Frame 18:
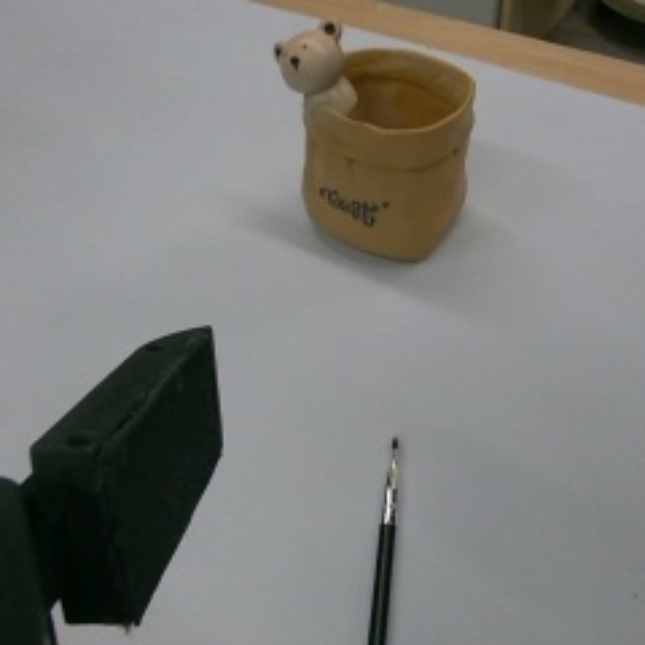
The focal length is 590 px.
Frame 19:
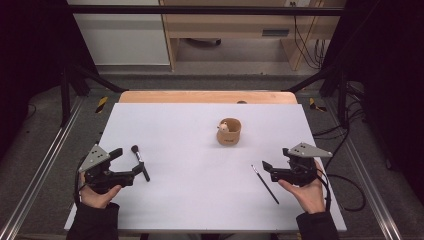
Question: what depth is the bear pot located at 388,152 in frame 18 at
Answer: 246 mm

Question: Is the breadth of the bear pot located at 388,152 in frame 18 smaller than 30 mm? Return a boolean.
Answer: false

